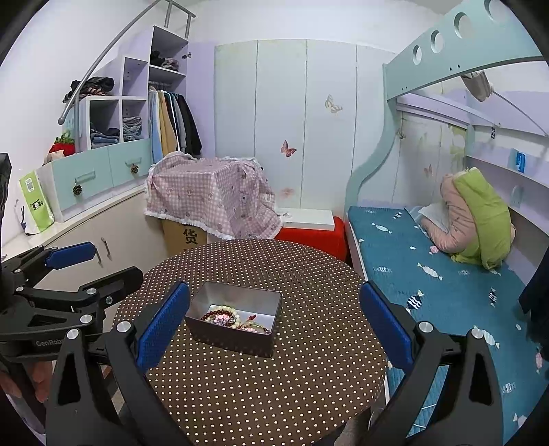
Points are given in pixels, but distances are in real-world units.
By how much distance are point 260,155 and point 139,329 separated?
1.711 m

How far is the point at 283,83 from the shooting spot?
4.556 ft

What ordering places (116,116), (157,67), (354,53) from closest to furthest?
(116,116)
(157,67)
(354,53)

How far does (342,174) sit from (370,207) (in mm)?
367

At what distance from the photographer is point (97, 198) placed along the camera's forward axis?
827mm

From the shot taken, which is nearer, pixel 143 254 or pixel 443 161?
pixel 143 254

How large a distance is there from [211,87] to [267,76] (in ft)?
1.521

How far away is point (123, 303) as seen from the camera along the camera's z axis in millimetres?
364

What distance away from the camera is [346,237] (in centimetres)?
156.2

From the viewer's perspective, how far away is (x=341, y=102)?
1.377 metres

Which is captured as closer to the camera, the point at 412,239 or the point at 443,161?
the point at 412,239

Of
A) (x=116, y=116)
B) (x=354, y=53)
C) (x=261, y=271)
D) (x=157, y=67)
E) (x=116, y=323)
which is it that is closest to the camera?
(x=116, y=323)

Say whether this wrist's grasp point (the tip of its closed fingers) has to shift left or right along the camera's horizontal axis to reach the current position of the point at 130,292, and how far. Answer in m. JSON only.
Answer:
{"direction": "left", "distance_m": 0.100}

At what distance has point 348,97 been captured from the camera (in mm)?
1349

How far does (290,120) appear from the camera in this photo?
4.961ft

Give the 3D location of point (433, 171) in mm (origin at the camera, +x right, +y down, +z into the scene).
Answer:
(1366, -449, 1399)

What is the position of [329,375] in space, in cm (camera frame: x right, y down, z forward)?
(8.4, 22.8, 25.1)

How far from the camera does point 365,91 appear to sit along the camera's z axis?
50.97 inches

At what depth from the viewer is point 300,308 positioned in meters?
0.389

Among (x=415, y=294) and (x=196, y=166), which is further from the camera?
(x=196, y=166)

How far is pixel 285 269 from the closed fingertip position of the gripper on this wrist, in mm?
389

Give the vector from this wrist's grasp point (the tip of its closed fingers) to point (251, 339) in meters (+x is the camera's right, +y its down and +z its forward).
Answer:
(-0.033, 0.130, 0.141)

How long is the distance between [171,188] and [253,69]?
3.774 ft

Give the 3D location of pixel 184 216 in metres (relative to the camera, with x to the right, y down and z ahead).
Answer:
(-0.525, -0.040, 1.172)

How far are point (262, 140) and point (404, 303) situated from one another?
148.3 cm

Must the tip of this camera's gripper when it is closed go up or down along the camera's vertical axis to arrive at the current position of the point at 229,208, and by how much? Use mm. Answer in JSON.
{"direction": "up", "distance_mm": 123}

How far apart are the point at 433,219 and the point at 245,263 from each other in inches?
51.93
